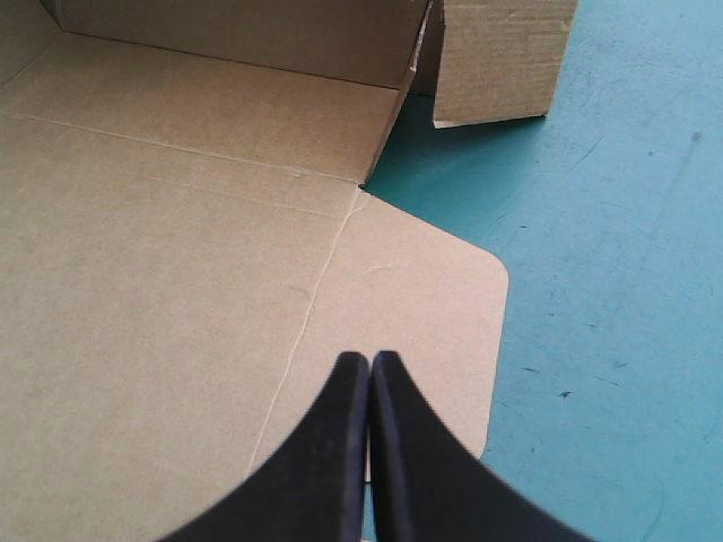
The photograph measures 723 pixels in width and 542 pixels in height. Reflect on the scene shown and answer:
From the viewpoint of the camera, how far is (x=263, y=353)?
27.3 centimetres

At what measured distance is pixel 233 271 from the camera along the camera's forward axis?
0.302m

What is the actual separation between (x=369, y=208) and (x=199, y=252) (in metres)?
0.101

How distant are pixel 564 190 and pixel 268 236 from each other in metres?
0.183

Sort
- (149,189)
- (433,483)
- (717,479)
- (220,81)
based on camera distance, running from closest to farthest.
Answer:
(433,483), (717,479), (149,189), (220,81)

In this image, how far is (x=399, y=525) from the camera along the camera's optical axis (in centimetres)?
6.2

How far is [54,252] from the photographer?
12.09 inches

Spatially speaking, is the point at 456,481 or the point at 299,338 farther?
the point at 299,338

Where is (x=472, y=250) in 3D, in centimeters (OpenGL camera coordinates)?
(6.4, -0.3, -32.0)

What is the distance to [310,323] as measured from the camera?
28.4 centimetres

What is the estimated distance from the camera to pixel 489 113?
1.171 ft

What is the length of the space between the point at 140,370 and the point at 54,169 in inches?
6.13

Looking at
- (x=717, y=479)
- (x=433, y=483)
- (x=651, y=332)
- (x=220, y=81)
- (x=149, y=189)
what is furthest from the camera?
(x=220, y=81)

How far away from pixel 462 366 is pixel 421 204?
107 mm

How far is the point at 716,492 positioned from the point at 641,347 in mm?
70

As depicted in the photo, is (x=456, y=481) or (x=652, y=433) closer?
(x=456, y=481)

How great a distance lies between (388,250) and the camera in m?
0.315

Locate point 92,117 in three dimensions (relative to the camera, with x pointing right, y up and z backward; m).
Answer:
(-0.178, 0.084, -0.373)

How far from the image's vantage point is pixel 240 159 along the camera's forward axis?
0.353 metres

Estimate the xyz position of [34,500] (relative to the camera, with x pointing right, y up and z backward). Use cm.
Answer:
(-13.5, -10.6, -23.3)

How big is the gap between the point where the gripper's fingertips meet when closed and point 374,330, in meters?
0.162

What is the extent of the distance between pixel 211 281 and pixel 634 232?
0.792 ft

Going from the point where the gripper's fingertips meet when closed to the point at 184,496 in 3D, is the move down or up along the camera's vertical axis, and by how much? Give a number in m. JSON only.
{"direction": "down", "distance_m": 0.073}

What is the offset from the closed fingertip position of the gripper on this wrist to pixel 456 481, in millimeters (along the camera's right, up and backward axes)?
(11, 2, 50)

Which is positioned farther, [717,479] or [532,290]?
[532,290]

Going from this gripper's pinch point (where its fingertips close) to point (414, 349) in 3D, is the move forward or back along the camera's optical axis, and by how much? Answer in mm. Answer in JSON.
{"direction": "forward", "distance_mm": 157}

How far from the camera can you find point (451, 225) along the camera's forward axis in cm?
33.1
